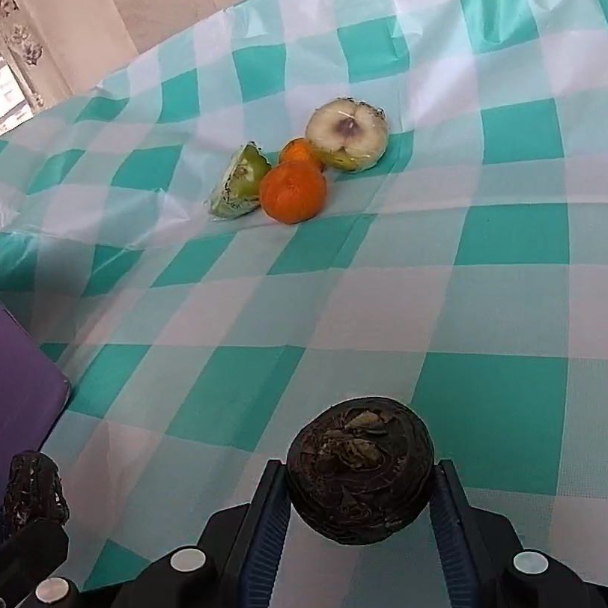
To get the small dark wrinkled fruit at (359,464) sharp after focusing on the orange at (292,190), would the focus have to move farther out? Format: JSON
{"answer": "no"}
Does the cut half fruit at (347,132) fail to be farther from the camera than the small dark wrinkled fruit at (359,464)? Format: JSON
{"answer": "no"}
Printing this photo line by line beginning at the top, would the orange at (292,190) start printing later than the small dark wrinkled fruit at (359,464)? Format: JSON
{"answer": "no"}
